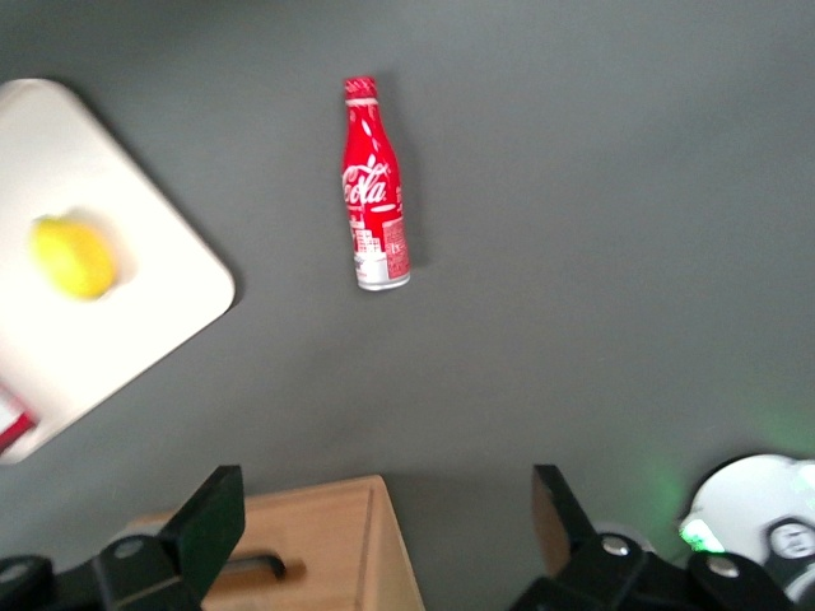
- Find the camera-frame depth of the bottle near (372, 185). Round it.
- roughly 0.43 m
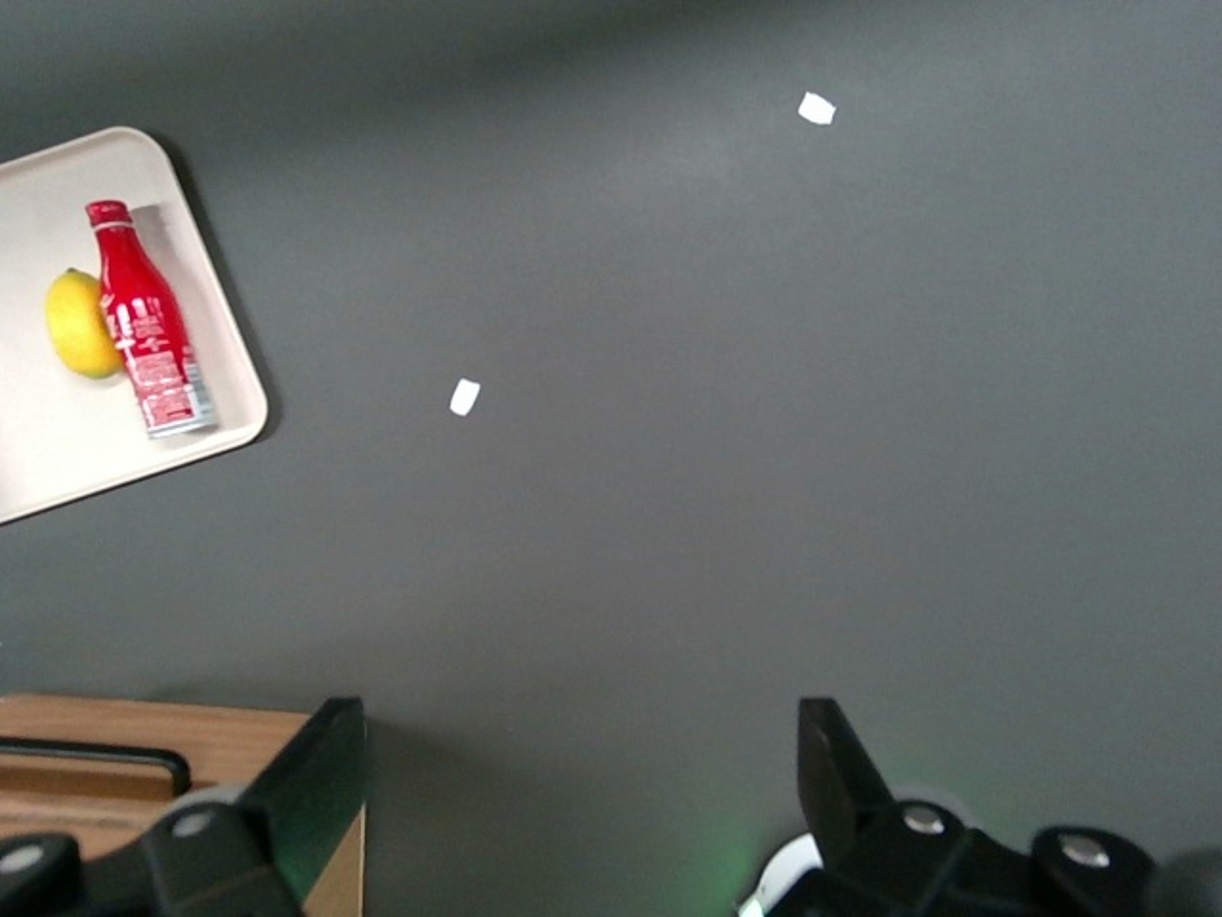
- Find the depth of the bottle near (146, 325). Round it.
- roughly 0.58 m
